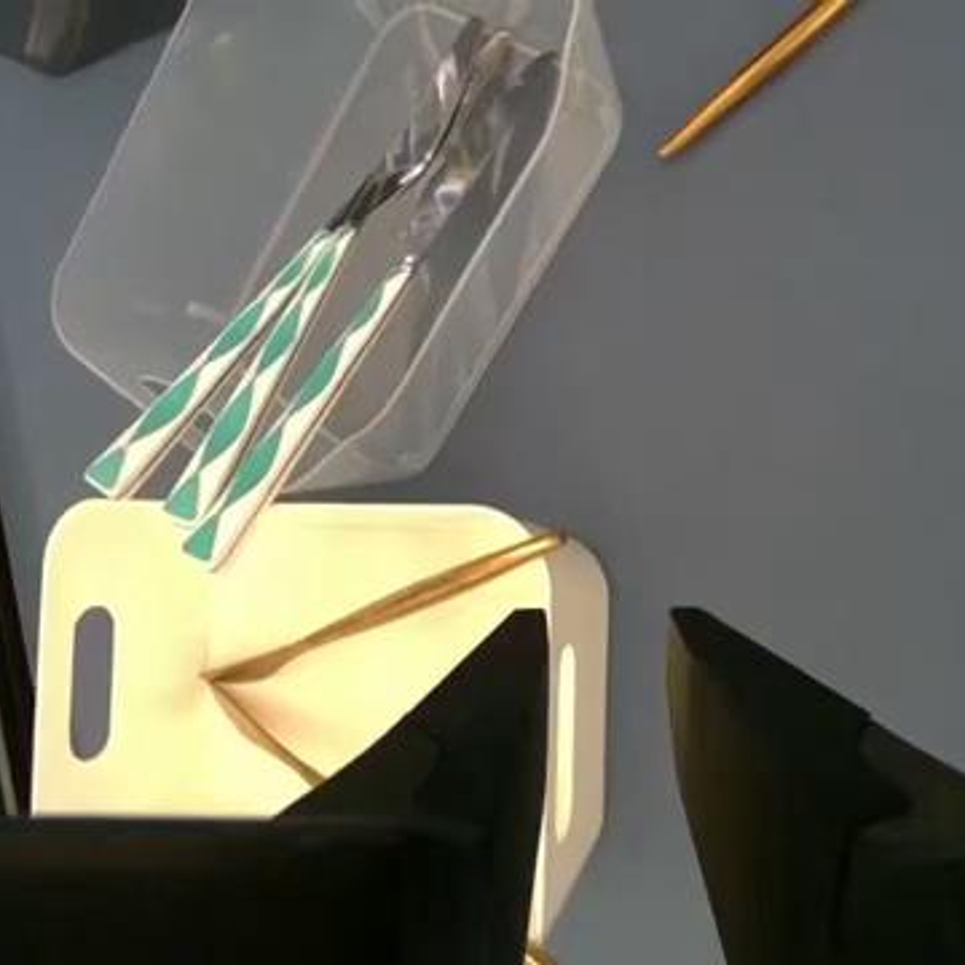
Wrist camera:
end effector to the green-and-white striped handle @ (274,457) axial = 15.8 cm
the green-and-white striped handle @ (274,457) lateral position vs fingertips = left by 8.7 cm
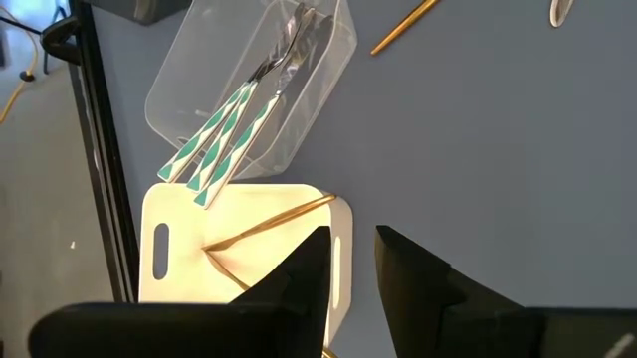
end effector to the green-and-white striped handle @ (171,170) axial = 16.5 cm
the green-and-white striped handle @ (171,170) lateral position vs fingertips = left by 13.8 cm
